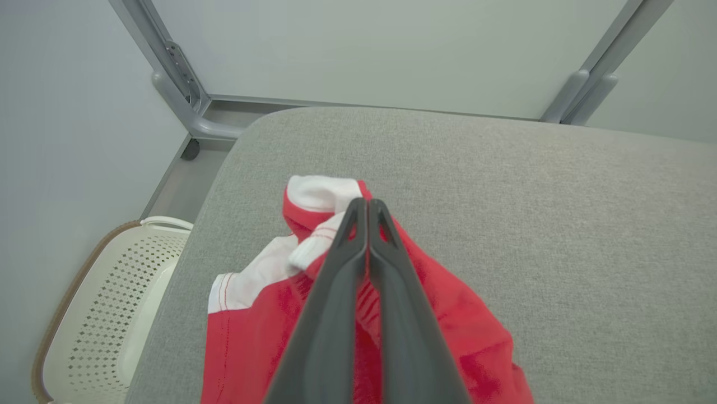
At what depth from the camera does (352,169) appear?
30.1 centimetres

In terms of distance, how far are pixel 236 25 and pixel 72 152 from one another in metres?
0.411

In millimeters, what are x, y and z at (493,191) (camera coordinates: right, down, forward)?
(140, -3, 282)

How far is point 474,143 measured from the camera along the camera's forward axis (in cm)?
32.1

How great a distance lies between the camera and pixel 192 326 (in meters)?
0.230

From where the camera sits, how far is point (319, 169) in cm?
30.4

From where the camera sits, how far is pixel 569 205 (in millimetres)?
273

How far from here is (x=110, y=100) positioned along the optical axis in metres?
0.470

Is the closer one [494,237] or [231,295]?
[231,295]

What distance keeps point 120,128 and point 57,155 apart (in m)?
0.122

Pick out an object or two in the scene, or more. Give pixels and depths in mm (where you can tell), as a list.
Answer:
- garment (448, 314)
- white perforated basket (94, 314): 461 mm

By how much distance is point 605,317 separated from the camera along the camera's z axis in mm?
218

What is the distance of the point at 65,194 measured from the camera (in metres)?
0.413

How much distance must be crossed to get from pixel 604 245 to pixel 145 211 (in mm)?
762

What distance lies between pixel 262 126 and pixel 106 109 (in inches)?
13.39

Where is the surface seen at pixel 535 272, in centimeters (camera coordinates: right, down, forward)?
(15.6, 7.0, 23.7)

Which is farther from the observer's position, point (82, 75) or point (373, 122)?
point (82, 75)

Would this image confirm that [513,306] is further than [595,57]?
No
